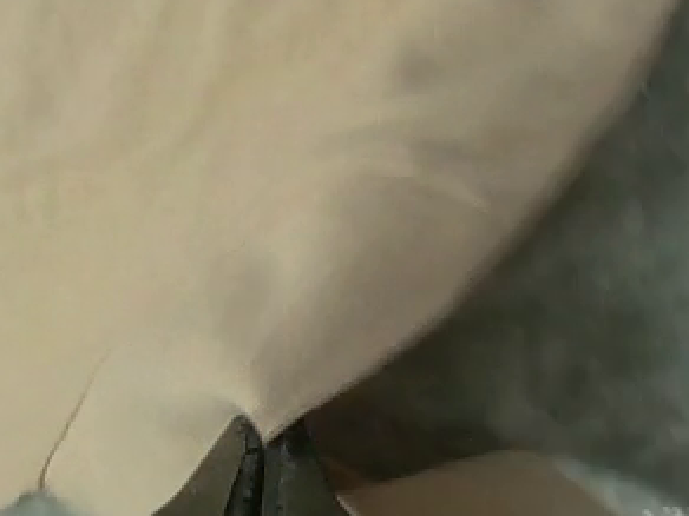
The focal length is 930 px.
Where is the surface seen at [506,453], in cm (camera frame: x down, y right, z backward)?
(4.9, 4.0, -23.1)

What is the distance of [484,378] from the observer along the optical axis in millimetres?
232

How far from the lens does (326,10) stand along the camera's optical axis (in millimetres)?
236

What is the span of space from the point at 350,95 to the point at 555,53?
1.97 inches

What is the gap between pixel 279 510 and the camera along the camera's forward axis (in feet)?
0.326

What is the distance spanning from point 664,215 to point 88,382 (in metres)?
0.181

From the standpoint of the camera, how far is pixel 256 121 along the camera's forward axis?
0.250 m

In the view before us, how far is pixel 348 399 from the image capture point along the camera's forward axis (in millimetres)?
254

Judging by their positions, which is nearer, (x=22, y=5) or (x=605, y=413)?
(x=605, y=413)

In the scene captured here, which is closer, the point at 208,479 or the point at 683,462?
the point at 208,479

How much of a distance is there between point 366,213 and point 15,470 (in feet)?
0.600

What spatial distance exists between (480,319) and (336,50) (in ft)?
0.248

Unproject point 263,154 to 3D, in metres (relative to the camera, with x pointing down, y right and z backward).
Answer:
(-0.027, -0.022, -0.247)

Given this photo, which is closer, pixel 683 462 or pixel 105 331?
pixel 683 462

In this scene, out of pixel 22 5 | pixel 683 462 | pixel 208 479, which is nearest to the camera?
pixel 208 479

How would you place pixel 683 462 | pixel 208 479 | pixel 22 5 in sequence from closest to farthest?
pixel 208 479
pixel 683 462
pixel 22 5

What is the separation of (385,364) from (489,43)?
87 millimetres

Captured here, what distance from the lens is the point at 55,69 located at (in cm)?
28.1

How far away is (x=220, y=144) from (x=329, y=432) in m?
0.085

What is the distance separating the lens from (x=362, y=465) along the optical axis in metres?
0.254

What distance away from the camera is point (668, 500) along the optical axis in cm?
21.1

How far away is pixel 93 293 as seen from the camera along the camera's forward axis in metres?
0.288

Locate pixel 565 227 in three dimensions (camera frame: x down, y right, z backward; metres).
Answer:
(-0.007, 0.051, -0.218)
